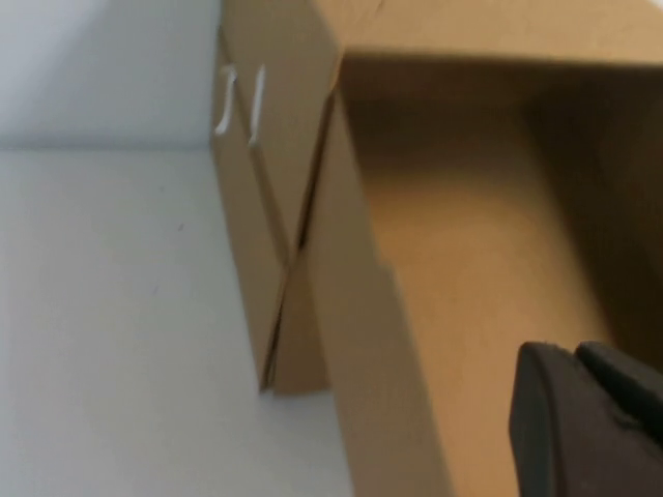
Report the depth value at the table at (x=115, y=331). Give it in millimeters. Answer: approx. 490 millimeters
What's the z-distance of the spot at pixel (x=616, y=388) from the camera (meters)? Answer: approx. 0.097 meters
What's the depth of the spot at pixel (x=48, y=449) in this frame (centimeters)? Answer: approx. 41.6 centimeters
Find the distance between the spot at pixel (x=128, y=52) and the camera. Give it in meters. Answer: approx. 0.546 meters
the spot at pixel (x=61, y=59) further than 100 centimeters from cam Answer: nope
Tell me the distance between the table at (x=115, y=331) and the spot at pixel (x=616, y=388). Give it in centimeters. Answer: approx. 44.8 centimeters
